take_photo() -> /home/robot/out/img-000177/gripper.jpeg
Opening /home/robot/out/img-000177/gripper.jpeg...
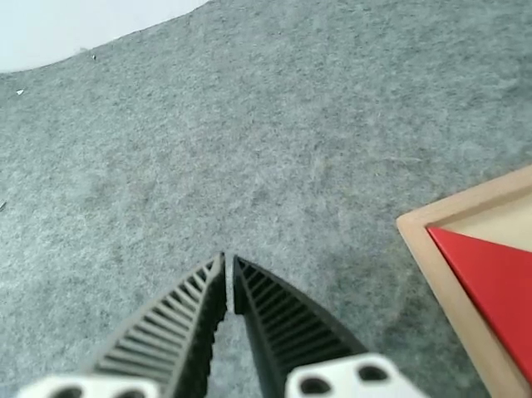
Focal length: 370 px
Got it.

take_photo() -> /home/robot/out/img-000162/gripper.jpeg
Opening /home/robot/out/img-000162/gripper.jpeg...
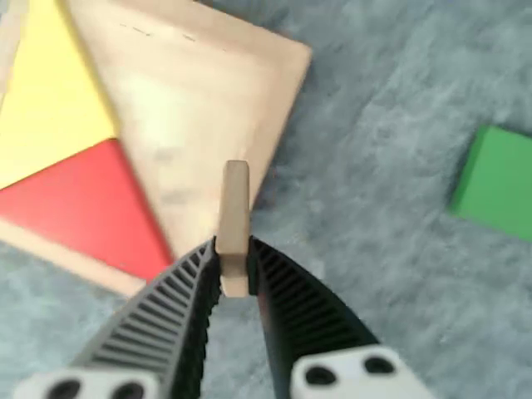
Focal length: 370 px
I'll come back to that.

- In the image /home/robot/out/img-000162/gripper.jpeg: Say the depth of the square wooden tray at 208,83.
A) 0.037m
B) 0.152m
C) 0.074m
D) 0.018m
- B
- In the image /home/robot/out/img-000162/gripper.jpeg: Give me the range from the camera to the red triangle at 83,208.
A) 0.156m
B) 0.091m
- A
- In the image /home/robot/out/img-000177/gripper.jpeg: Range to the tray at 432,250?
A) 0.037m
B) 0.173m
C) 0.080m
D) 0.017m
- B
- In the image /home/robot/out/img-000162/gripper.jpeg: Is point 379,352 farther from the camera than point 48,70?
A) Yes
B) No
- B
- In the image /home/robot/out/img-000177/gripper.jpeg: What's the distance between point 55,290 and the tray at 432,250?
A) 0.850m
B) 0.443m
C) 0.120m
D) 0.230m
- D
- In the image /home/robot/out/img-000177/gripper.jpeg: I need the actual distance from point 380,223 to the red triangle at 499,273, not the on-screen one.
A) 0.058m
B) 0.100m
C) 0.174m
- A
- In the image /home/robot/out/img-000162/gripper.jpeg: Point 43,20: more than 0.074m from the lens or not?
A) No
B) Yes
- B
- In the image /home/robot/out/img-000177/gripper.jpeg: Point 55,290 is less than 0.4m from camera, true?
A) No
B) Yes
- B
